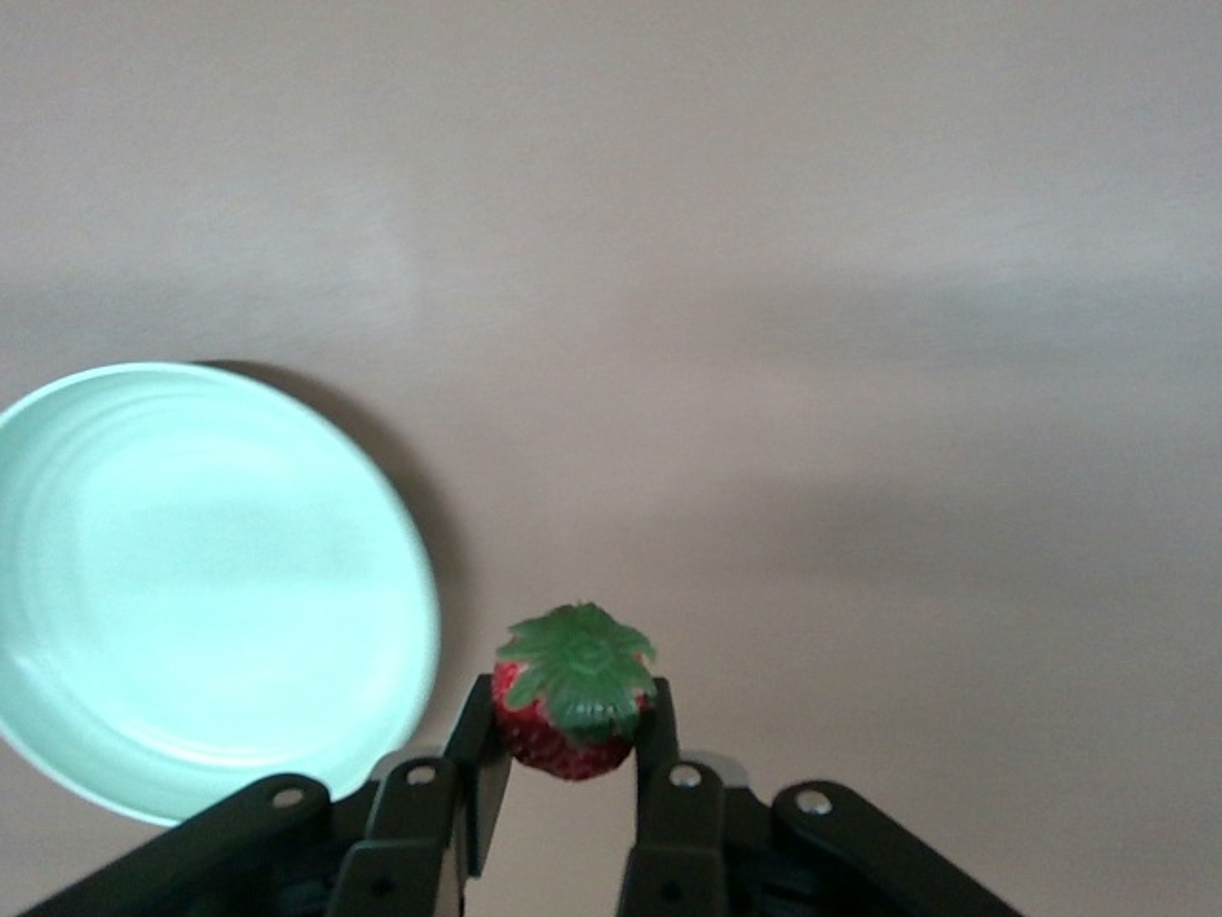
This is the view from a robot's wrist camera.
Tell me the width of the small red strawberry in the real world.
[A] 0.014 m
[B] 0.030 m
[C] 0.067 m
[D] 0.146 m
[B] 0.030 m

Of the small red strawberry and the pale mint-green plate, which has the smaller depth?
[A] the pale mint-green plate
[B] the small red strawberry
[B] the small red strawberry

